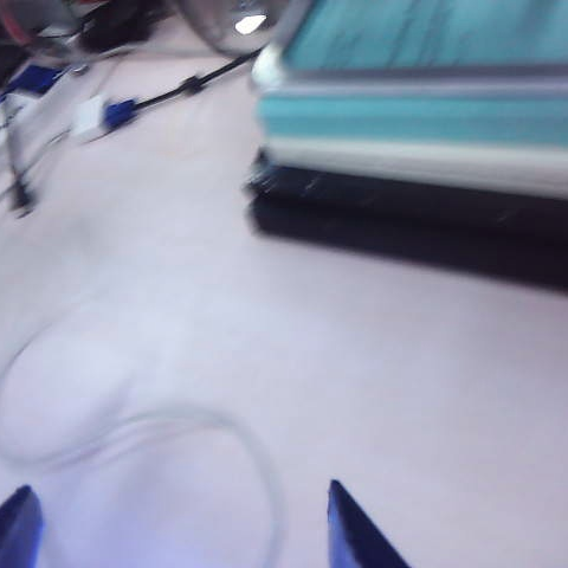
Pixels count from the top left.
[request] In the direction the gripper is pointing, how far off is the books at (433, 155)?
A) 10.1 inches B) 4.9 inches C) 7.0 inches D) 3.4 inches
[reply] A
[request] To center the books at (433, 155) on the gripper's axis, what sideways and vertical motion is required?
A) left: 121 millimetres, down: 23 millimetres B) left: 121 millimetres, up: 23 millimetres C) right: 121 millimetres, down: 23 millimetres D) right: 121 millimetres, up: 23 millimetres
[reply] C
